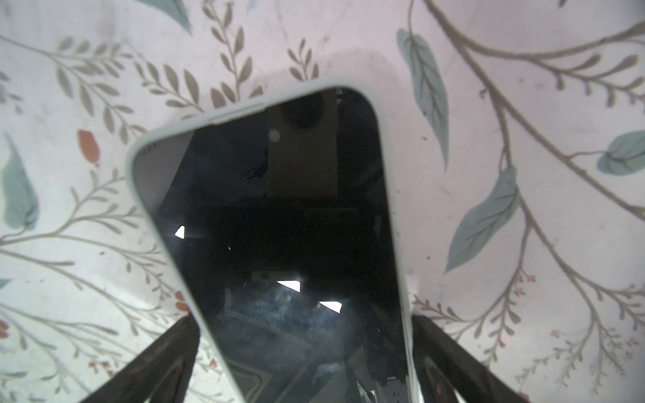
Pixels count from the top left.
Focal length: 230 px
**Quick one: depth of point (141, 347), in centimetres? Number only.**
9.7

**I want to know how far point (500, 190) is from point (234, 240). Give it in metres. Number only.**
0.090

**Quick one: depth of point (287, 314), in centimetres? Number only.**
8.9

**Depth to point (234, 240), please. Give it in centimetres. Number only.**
7.9

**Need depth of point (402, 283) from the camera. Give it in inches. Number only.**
3.3

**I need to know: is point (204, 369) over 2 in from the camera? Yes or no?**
Yes

